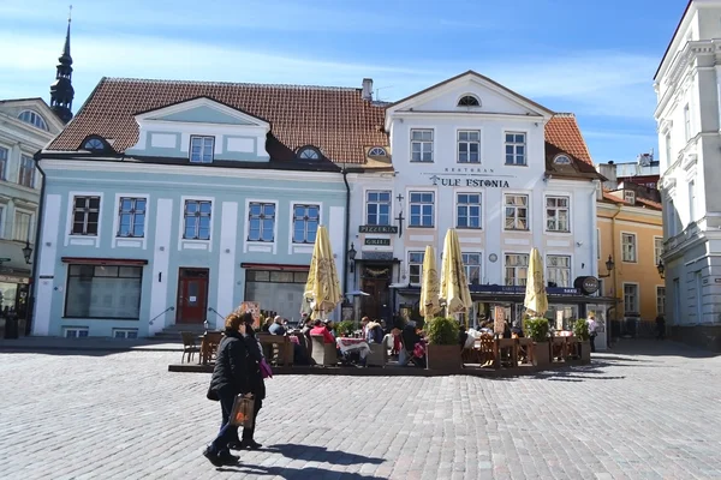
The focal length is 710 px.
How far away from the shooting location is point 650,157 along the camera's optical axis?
194ft

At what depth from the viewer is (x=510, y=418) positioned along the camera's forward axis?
1019cm

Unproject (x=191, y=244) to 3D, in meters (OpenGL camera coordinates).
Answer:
(-7.15, -0.18, -30.09)

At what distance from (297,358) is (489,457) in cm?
944

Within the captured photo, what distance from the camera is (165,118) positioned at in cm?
3092

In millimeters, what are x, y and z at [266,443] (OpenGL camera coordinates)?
(-1074, -2319, -8094)

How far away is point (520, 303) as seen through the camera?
28953 mm

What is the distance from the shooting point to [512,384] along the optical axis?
14625 millimetres

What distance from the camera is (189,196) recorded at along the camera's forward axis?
99.9 feet

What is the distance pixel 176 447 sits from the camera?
776cm

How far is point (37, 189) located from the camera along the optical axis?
136 feet

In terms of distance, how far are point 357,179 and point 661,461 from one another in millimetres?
24410

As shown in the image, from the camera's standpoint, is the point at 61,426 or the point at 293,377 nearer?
the point at 61,426

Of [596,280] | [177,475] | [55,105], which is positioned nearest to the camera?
[177,475]

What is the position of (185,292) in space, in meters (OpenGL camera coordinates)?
(-7.36, -2.20, -29.92)

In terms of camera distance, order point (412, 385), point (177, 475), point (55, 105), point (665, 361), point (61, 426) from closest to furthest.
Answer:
point (177, 475)
point (61, 426)
point (412, 385)
point (665, 361)
point (55, 105)

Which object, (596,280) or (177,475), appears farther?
(596,280)

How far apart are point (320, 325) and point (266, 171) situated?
14.4 meters

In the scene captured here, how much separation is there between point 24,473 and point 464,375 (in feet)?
36.7

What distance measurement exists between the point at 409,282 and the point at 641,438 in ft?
70.1

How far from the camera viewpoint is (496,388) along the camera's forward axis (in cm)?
1387

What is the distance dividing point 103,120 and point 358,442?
94.3 feet
